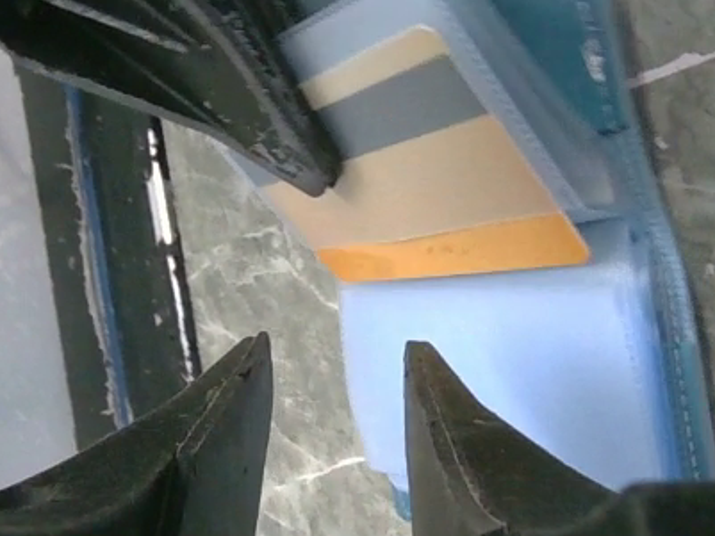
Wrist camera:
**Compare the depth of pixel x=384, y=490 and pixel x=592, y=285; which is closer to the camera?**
pixel x=592, y=285

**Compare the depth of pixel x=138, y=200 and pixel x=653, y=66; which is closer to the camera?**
pixel x=653, y=66

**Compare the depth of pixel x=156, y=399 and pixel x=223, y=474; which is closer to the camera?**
pixel x=223, y=474

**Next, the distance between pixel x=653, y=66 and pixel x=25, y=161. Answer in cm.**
34.9

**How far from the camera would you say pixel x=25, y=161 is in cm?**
41.6

